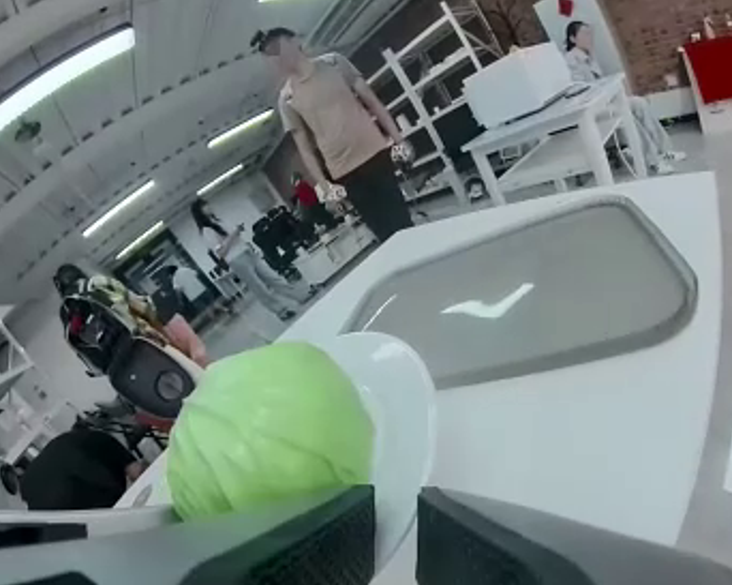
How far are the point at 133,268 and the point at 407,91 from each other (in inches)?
200.76

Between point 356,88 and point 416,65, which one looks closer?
point 356,88

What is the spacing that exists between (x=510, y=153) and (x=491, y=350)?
3395 millimetres

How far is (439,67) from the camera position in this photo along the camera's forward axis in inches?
125.24

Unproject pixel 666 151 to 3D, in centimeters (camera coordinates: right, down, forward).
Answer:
(209.1, -108.1, 167.4)

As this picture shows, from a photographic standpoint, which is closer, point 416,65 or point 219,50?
point 219,50

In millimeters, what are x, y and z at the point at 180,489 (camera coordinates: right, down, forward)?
(-76, 76, 108)

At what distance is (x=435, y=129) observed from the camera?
3.66 meters

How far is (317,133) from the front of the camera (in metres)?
1.73

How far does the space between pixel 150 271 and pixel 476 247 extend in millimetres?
6117

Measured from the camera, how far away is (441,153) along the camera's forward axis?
3.71 meters

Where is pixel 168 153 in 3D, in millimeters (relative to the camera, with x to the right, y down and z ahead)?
(-2992, -2127, 4432)

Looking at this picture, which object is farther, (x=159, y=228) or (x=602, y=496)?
(x=159, y=228)

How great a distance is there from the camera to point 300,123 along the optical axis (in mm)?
1721

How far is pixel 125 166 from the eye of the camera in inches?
149.17

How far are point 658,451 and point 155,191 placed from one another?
636.9 centimetres

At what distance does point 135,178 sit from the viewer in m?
4.35

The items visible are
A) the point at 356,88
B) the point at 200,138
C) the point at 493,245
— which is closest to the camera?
the point at 493,245

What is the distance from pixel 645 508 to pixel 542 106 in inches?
56.85

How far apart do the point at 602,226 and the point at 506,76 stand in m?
1.20

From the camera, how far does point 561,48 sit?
7.181 ft

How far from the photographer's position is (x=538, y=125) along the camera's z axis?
40.91 inches

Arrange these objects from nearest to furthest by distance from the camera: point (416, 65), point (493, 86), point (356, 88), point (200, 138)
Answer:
point (493, 86) < point (356, 88) < point (416, 65) < point (200, 138)
